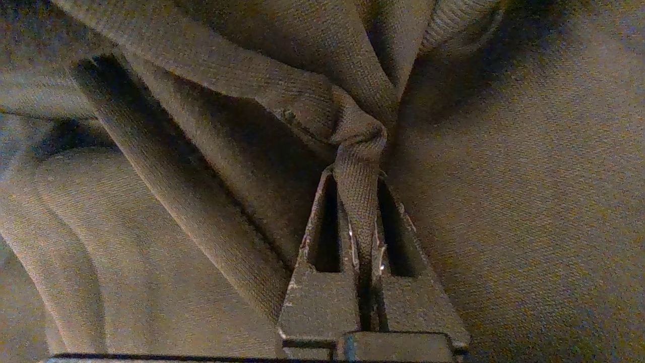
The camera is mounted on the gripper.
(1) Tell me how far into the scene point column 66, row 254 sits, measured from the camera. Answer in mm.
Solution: 153mm
